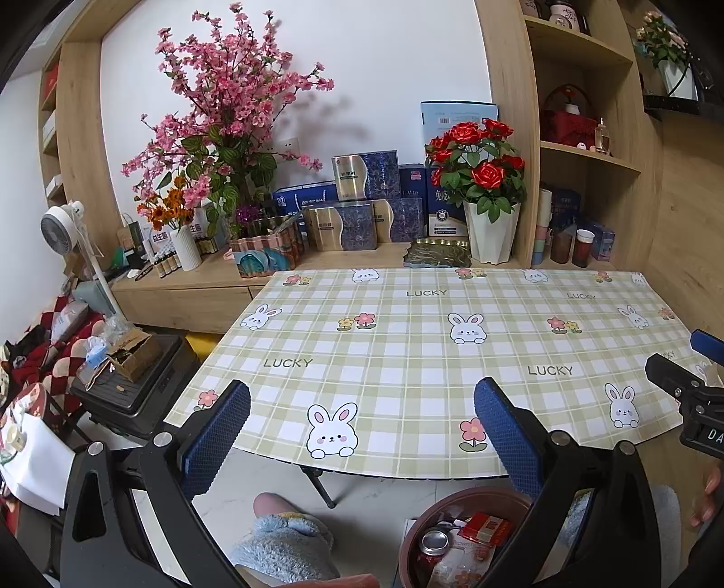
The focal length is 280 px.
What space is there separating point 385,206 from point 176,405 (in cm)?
83.7

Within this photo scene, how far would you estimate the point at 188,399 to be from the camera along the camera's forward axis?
0.42m

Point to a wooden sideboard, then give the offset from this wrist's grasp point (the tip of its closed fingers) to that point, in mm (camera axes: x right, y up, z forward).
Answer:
(190, 290), offset (-678, 78, 842)

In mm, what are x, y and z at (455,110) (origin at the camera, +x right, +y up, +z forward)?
(323, 644, 740)

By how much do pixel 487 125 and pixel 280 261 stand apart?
0.73 metres

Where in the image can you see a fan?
(61, 231)

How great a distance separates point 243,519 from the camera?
23.60 inches

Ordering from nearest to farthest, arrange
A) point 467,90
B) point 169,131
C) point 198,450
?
1. point 198,450
2. point 169,131
3. point 467,90

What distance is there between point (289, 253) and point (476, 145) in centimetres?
64.6

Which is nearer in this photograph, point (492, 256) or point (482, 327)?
point (482, 327)

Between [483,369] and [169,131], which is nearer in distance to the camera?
[483,369]

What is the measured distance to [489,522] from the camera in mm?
372

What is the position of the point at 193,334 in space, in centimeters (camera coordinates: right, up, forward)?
(-78.6, -16.2, 114.9)

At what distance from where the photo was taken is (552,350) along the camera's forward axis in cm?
42.2

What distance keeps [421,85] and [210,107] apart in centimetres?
75.7

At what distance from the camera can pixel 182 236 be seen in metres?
0.99

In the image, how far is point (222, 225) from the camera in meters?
1.18

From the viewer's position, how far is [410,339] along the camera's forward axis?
51.1 cm

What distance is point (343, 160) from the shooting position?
829 mm
